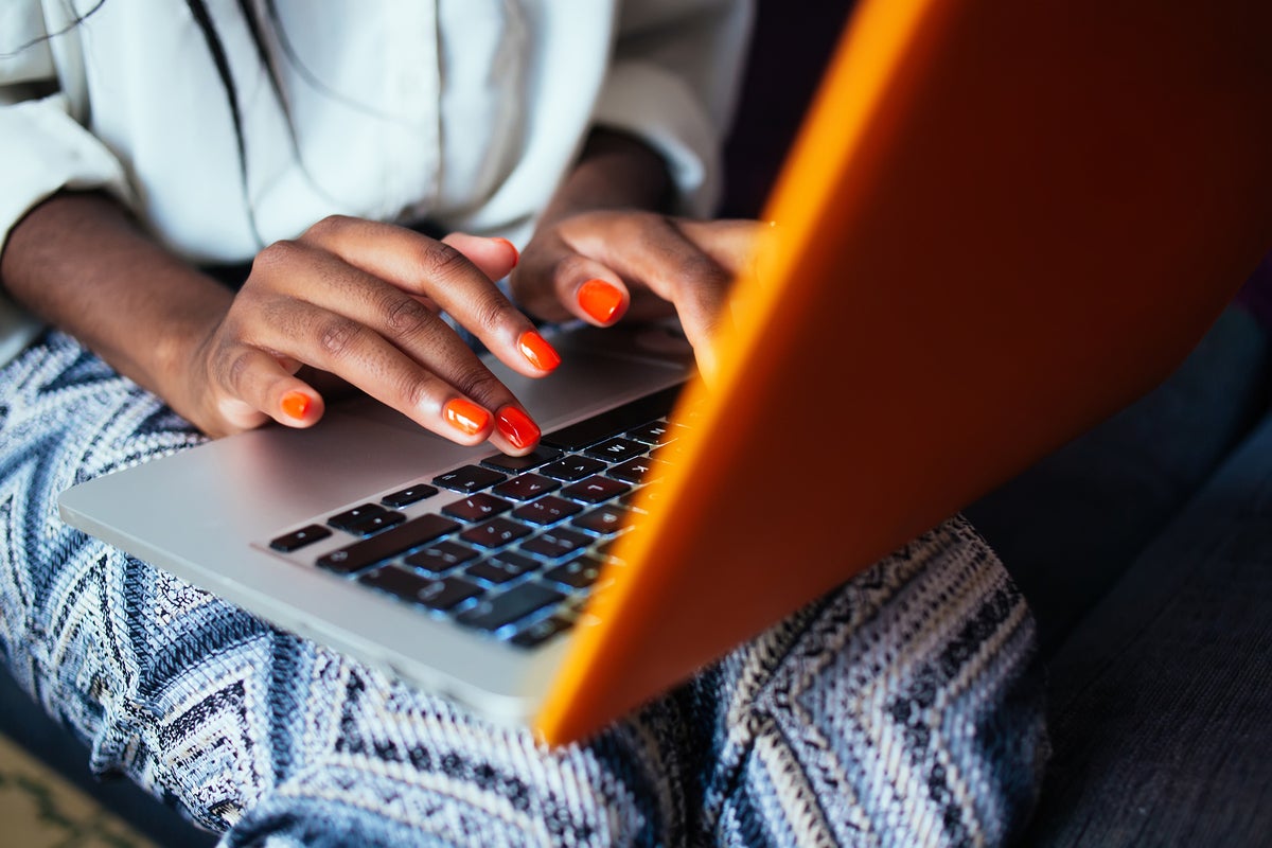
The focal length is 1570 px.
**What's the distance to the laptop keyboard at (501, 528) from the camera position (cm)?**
Somewhere near 51.3 centimetres.

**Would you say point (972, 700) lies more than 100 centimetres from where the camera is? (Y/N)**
N

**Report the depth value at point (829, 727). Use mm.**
I'd estimate 497 millimetres.

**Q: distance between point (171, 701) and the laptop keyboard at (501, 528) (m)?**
That's roughly 0.136 metres.

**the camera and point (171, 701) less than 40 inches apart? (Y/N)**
Y

